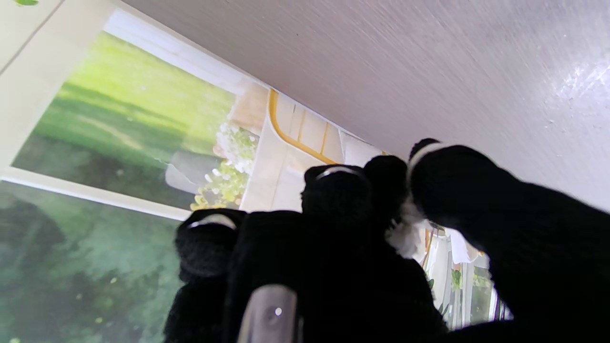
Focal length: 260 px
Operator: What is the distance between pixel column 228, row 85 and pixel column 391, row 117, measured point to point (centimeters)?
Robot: Estimated: 23.0 centimeters.
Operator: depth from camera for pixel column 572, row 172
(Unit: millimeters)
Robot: Depth: 385 millimeters.
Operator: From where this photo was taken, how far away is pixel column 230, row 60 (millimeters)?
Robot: Its depth is about 332 millimeters.
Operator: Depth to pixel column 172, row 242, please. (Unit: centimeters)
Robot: Pixel column 172, row 242 sits about 28.9 centimeters away.
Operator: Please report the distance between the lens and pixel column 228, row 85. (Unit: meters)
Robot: About 0.355 meters.
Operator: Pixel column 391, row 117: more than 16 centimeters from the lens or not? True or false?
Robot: true
